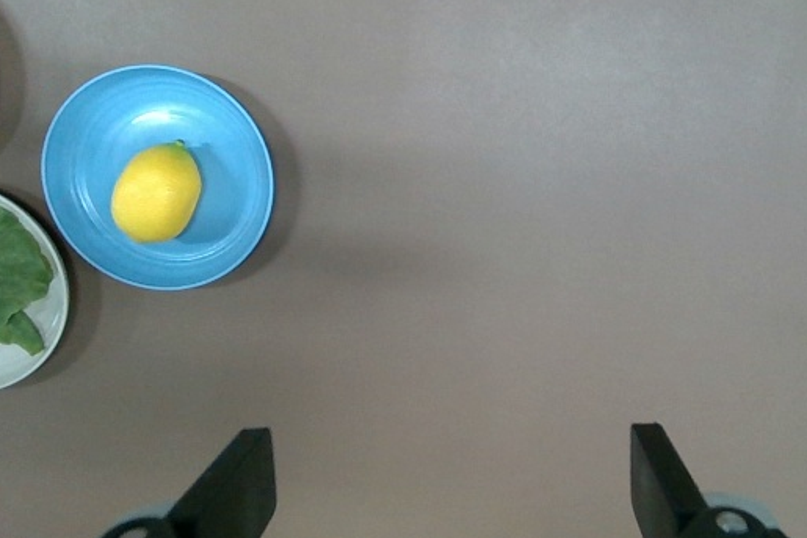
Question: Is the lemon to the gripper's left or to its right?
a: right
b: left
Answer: b

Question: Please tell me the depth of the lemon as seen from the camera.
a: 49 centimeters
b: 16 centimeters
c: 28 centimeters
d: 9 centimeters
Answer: a

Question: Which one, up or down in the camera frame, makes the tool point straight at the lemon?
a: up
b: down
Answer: a

